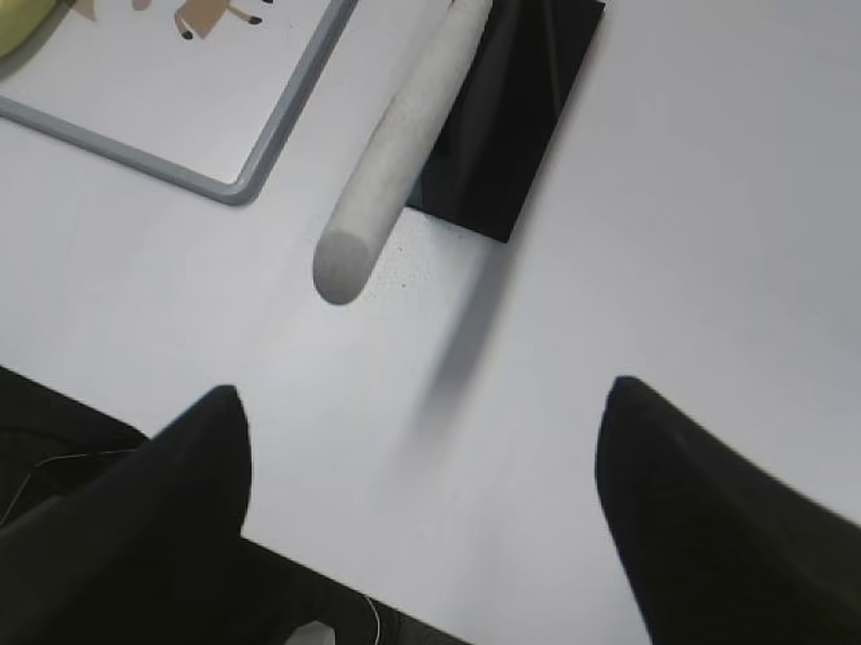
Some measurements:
pre-approach fingertip alignment for the handle near (397, 141): left by 0.7 cm, then up by 3.3 cm
gripper approach distance the handle near (397, 141): 10.4 cm
